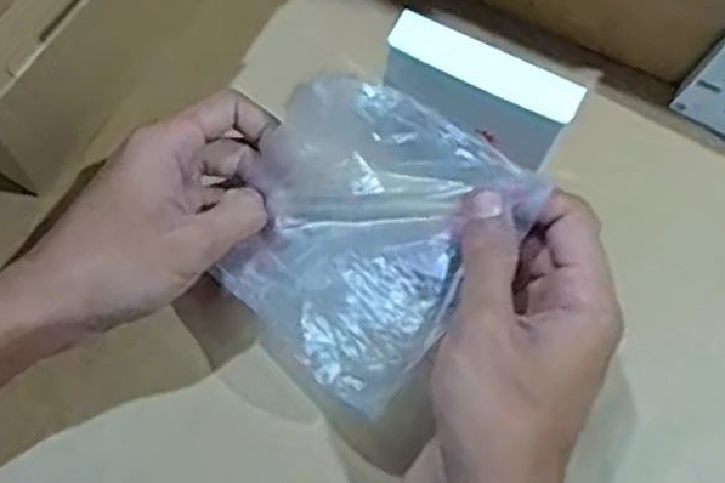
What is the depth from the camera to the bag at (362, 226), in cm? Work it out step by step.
Opposite edges: (486, 141), (314, 393)
Physical size across the view ≈ 13.0 cm
Size in the image = √((486 - 314)² + (393 - 141)²) = 305 px
Focal length ≈ 840 px
Distance from the camera = focal length × physical size / size in the image = 840 × 13.0 / 305 = 35.8 cm
